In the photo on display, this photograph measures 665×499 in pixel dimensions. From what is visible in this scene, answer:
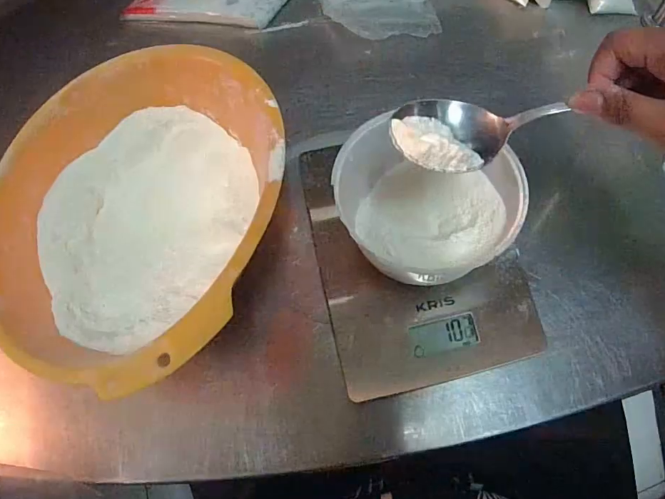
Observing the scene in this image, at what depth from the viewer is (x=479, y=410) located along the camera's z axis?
0.882 ft

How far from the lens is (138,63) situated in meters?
0.277

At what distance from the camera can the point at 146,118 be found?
318 mm

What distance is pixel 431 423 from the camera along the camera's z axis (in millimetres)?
269

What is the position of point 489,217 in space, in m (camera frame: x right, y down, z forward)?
(0.100, -0.021, 0.267)

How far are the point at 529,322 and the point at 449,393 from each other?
7.5 cm

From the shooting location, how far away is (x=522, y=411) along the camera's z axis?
267 millimetres

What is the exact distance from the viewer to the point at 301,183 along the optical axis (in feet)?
1.110

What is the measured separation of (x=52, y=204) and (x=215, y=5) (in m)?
0.283

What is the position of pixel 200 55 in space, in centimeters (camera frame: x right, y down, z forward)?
(-9.1, -13.2, 26.9)

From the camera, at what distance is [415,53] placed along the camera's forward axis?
40.3cm

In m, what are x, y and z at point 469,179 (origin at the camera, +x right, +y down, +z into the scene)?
(0.094, -0.049, 0.292)

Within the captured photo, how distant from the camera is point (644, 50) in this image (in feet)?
0.500

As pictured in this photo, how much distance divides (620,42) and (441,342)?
0.214 meters

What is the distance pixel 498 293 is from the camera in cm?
28.7
